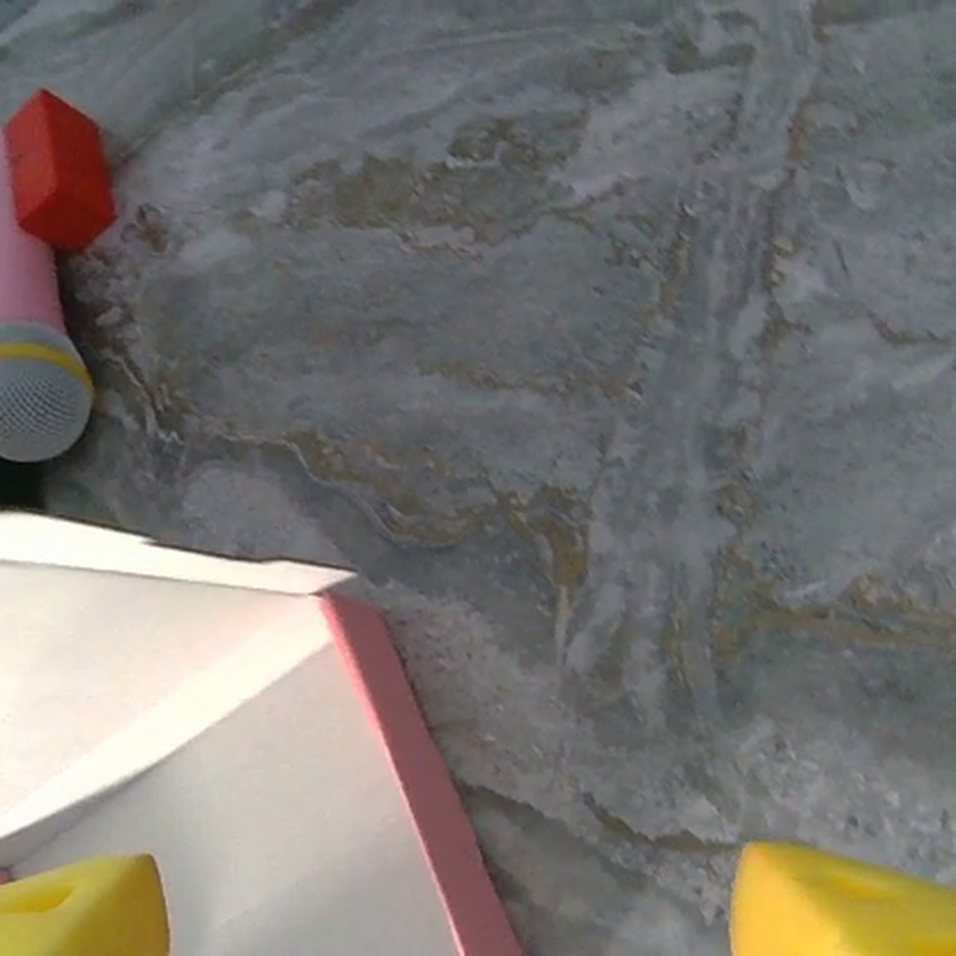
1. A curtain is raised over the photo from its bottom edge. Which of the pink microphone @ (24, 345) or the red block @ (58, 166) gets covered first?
the pink microphone
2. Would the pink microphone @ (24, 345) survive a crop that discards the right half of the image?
yes
